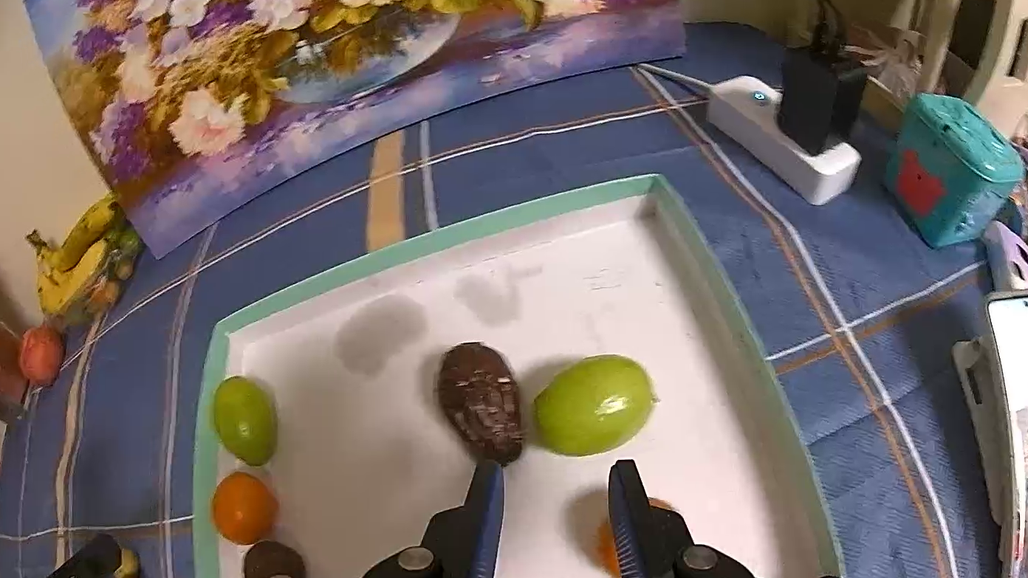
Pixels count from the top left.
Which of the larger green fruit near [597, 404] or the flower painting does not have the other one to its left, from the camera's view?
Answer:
the flower painting
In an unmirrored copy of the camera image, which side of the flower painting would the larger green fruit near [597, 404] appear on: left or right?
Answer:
right
